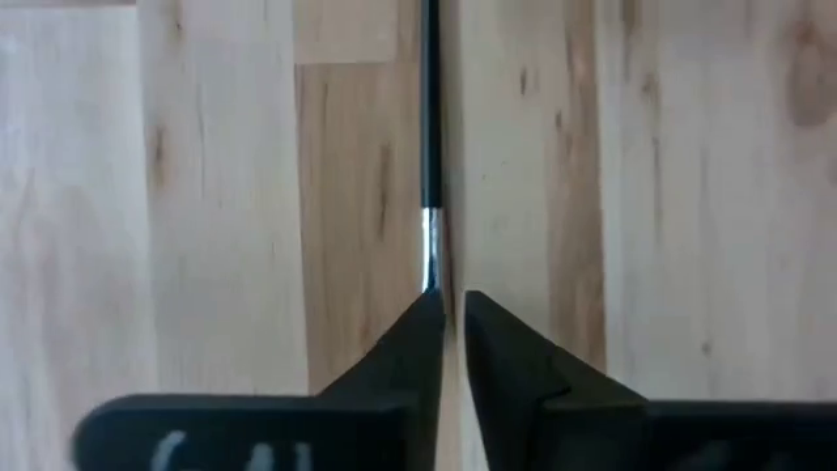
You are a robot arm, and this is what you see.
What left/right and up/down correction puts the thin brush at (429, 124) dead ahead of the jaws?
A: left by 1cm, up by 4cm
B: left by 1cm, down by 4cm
A

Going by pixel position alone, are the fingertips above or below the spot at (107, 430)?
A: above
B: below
A

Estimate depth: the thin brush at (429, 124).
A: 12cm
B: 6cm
A

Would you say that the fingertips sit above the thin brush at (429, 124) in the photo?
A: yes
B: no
B

